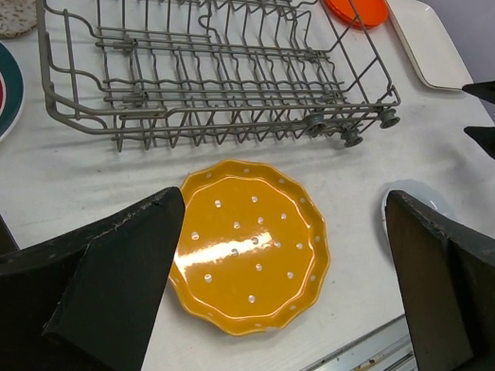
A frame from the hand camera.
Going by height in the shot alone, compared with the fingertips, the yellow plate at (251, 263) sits lower.
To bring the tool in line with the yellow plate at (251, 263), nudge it left.
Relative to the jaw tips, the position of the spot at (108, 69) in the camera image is higher.
